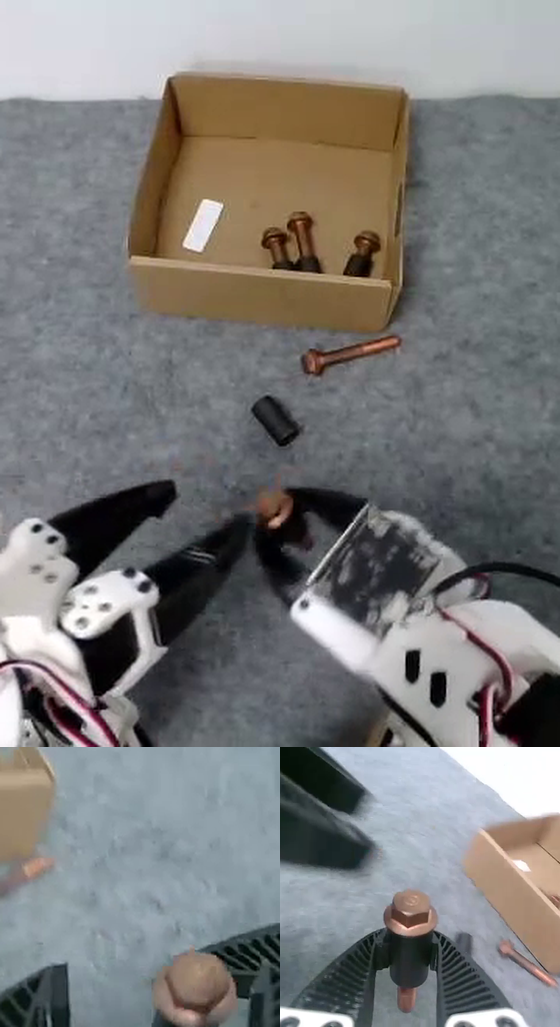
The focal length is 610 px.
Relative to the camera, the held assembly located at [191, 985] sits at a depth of 142 mm.
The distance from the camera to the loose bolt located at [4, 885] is 330 mm.
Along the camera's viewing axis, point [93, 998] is 323 mm out.
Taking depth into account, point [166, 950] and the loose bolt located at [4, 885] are 103 mm apart.
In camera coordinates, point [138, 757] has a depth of 449 mm.
